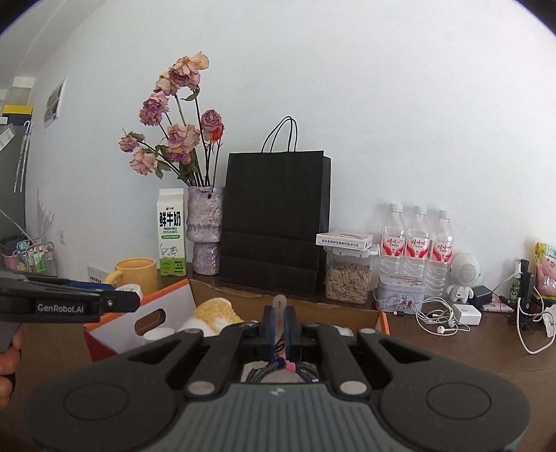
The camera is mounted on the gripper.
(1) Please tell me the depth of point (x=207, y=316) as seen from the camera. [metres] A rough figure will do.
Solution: 0.28
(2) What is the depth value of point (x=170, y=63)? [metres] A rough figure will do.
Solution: 0.75
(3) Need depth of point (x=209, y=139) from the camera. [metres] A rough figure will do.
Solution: 0.55
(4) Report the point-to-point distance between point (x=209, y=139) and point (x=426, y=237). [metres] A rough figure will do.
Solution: 0.56
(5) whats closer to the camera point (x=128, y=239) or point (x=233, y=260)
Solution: point (x=233, y=260)
